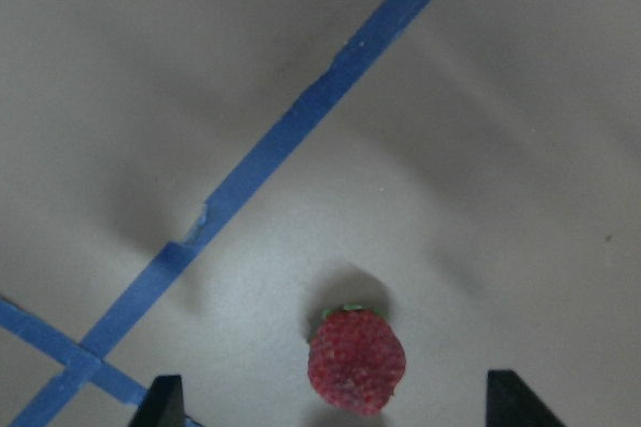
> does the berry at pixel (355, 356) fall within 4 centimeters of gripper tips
Yes.
